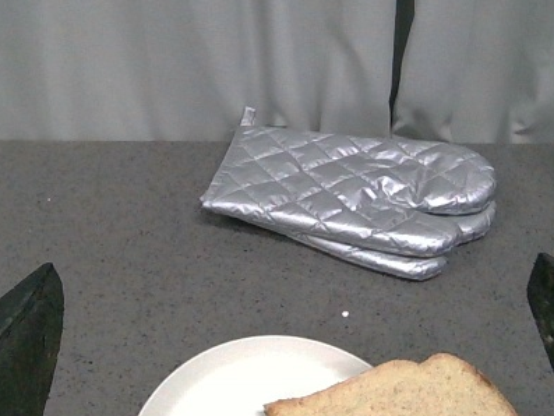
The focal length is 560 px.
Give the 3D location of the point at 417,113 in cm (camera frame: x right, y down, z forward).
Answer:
(15.7, -10.6, 63.0)

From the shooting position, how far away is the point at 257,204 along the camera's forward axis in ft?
1.611

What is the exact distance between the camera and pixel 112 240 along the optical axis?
494 mm

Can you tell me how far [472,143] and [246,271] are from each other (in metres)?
0.360

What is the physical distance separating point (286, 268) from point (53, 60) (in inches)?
13.00

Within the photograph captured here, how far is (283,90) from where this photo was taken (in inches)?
23.72

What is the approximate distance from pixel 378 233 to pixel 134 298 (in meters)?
0.207

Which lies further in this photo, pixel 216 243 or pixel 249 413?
pixel 216 243

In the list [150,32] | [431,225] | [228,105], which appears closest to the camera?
[431,225]

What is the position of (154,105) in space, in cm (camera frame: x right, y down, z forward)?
(-13.7, -11.4, 60.6)

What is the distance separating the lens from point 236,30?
0.561 m

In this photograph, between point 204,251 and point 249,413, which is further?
point 204,251

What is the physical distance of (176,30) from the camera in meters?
0.556

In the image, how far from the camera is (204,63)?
1.903 ft

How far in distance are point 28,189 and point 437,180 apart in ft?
1.316

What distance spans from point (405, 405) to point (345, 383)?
0.038 meters

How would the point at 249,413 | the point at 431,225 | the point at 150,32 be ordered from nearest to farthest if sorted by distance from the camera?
the point at 249,413 < the point at 431,225 < the point at 150,32

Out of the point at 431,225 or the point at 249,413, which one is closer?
the point at 249,413

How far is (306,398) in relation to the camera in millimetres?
358

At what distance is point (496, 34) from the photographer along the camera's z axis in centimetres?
60.3

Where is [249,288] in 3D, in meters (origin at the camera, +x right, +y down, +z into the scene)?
(-0.024, 0.065, 0.463)

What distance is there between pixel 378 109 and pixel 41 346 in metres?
0.570

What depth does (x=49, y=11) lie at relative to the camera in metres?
0.534
